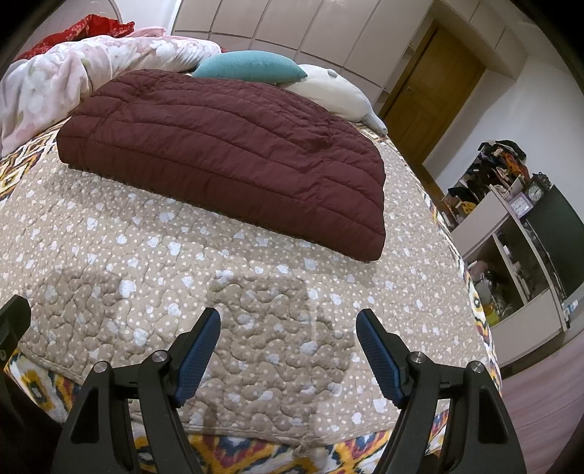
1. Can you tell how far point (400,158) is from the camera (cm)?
74.8 centimeters
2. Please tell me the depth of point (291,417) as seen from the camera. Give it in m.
0.143 meters
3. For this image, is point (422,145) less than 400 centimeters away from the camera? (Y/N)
Y
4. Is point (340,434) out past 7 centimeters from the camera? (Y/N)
Y
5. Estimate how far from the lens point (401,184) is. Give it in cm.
52.1 centimeters
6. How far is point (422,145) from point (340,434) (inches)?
132.0 inches
